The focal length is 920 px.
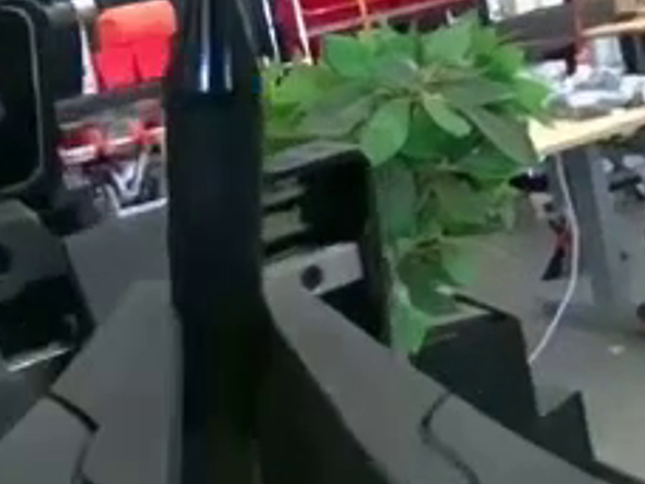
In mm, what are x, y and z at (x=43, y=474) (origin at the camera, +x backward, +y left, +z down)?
(-61, 19, 16)

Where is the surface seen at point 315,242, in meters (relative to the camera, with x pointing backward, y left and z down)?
(-0.218, 0.003, 0.000)

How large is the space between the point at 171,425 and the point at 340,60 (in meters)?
0.493

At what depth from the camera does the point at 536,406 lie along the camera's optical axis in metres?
1.923

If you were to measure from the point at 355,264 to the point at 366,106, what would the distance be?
31.6 centimetres

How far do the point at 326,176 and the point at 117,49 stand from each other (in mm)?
2119

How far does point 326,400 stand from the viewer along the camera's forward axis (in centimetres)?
7.7

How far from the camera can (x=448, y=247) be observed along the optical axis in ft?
1.857

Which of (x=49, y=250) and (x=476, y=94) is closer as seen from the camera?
(x=49, y=250)

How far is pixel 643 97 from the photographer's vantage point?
323.1 centimetres

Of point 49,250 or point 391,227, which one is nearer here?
point 49,250

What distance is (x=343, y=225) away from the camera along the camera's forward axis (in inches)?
8.62

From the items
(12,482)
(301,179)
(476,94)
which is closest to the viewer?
(12,482)

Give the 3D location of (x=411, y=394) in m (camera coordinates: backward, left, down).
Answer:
(-0.079, -0.007, 0.012)

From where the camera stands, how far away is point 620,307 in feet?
11.409

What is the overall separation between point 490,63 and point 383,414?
50.6 centimetres

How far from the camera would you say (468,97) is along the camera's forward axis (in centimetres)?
53.2

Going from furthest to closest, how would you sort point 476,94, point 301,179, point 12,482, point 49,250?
point 476,94, point 301,179, point 49,250, point 12,482

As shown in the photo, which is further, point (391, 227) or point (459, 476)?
point (391, 227)

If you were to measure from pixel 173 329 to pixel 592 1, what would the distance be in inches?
157.01

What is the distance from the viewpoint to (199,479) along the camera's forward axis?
99 mm

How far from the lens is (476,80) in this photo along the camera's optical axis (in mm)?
542

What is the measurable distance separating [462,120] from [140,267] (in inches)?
14.67
